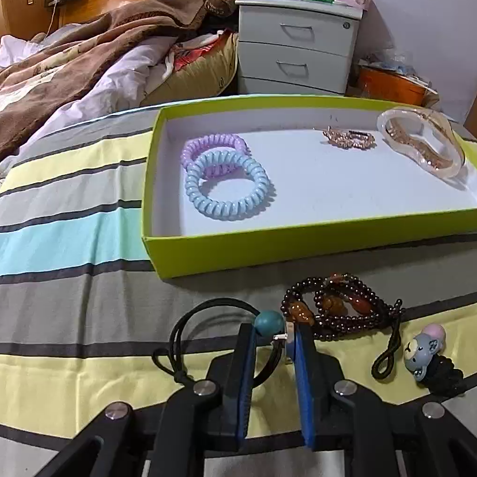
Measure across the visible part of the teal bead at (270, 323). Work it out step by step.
Physical size ~ 1.3 cm
Edges: (254, 323), (284, 323)
Size in pixels = 284 - 254 = 30 px
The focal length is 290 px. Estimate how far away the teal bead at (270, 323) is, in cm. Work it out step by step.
Distance = focal length * physical size / size in pixels = 290 * 1.3 / 30 = 12.6 cm
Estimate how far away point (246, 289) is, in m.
0.152
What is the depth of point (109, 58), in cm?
47.8
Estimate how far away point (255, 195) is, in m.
0.180
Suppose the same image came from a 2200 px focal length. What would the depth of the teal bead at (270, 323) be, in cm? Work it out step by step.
Distance = focal length * physical size / size in pixels = 2200 * 1.3 / 30 = 95.3 cm
